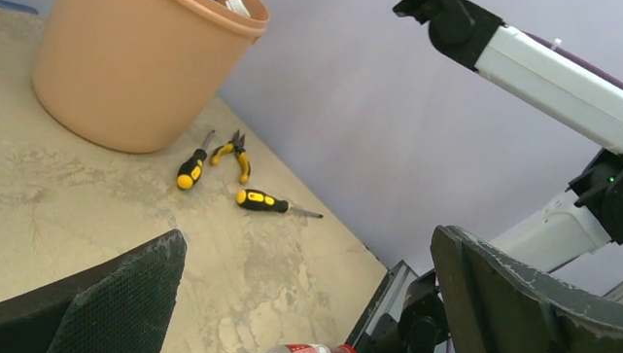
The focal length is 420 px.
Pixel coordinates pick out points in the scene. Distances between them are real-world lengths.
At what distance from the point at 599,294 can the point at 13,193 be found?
2.866 feet

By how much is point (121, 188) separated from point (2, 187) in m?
0.124

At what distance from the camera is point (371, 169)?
2.766 feet

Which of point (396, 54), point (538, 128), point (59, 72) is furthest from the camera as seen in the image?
point (396, 54)

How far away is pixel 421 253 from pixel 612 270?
1.090 feet

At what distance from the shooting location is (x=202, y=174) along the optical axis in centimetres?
65.6

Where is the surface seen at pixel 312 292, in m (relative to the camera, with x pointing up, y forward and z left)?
(-0.168, 0.618, -0.002)

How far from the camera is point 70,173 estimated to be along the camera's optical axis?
0.498 meters

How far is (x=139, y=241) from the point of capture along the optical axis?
49.0 cm

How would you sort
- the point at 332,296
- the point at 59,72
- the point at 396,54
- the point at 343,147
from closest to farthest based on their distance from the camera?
the point at 59,72
the point at 332,296
the point at 396,54
the point at 343,147

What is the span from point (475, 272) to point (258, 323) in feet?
1.457

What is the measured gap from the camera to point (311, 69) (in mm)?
853

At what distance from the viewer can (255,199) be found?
2.135 ft

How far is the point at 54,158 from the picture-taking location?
1.632ft

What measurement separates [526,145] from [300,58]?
0.465 m

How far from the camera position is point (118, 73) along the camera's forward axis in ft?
1.621

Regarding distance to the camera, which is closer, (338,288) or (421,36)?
(338,288)

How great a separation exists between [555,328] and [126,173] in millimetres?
561

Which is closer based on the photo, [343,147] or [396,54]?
[396,54]

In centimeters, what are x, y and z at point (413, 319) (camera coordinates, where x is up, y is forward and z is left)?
(-17.6, 51.5, -12.6)

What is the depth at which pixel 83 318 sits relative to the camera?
87mm

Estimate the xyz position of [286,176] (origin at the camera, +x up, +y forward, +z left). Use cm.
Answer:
(0.1, 82.5, 4.8)

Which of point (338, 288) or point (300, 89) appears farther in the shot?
point (300, 89)
